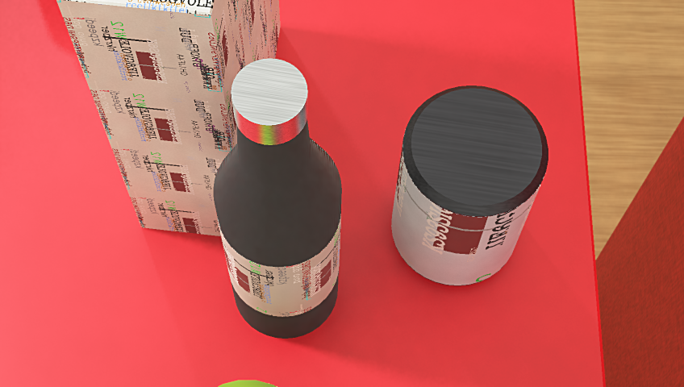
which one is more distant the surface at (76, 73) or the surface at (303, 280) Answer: That's the surface at (76, 73).
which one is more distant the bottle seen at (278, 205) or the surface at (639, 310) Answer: That's the surface at (639, 310).
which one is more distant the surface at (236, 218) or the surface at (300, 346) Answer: That's the surface at (300, 346).
